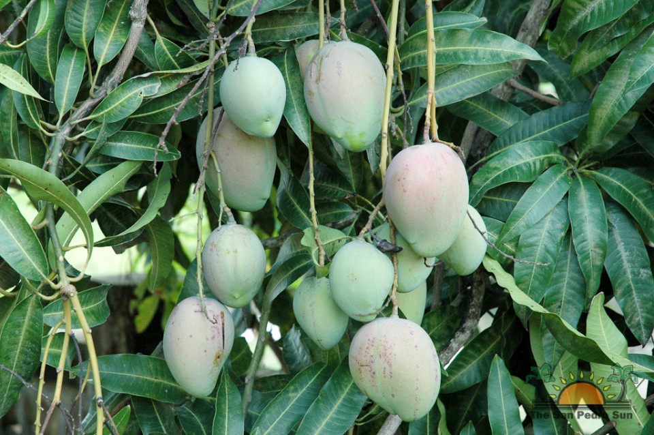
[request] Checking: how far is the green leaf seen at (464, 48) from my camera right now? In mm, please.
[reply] Estimated at 1205 millimeters.
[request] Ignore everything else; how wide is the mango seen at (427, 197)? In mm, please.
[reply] About 81 millimeters.
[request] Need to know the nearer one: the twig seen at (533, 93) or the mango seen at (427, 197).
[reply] The mango is nearer the lens.
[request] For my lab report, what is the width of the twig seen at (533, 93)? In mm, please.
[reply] Approximately 9 millimeters.
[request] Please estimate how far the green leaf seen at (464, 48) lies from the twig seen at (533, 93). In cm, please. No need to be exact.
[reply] My estimate is 22 centimeters.
